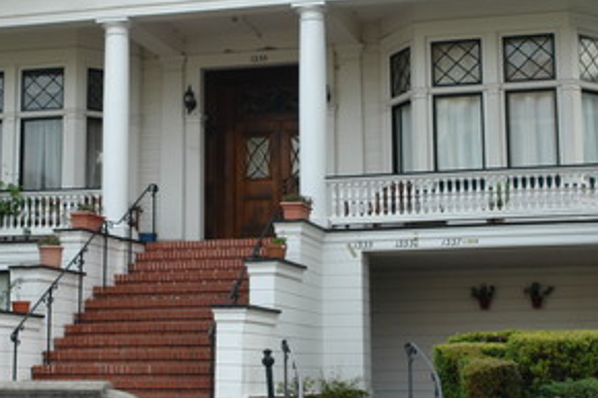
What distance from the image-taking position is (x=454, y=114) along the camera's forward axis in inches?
776

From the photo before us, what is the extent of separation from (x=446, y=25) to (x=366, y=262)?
4.21 metres

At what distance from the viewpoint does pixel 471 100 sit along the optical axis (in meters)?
19.7

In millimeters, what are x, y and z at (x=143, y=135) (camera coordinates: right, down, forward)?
(-2752, -1129, 21653)

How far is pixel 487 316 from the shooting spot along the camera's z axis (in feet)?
64.3

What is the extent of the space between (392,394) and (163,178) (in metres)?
5.35

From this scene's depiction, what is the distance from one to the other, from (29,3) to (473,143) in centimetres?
749

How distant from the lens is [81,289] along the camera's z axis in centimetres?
1743

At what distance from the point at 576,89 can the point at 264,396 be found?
7.34 m

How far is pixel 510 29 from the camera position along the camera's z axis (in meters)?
19.5

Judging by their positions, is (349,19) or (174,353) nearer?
(174,353)

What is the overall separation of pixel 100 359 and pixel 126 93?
4.97 meters

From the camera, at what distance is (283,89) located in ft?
70.9

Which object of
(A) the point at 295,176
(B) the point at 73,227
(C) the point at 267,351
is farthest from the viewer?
(A) the point at 295,176

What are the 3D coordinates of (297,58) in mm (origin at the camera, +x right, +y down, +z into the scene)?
(-18, -2433, 21297)

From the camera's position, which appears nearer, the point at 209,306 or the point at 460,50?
the point at 209,306

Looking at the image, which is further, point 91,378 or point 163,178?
point 163,178

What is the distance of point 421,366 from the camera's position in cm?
1988

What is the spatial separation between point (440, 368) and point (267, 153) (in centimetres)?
937

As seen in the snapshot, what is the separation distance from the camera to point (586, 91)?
764 inches

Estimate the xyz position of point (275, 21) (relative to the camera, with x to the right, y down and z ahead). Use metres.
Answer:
(-0.40, -3.03, 20.94)

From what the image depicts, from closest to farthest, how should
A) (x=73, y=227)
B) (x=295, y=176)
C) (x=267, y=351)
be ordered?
(x=267, y=351), (x=73, y=227), (x=295, y=176)

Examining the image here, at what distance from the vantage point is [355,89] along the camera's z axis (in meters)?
20.7
